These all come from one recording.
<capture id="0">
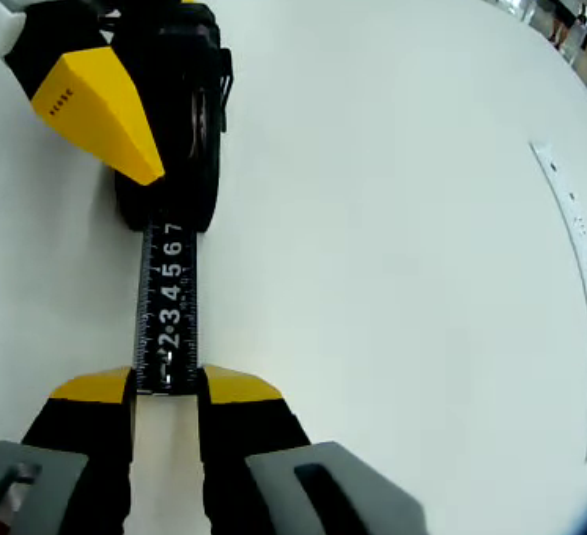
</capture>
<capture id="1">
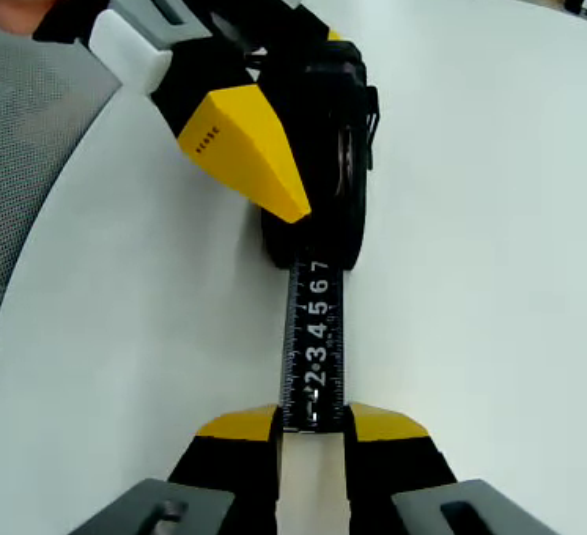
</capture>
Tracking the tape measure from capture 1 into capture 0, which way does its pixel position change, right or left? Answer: left
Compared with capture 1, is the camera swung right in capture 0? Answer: yes
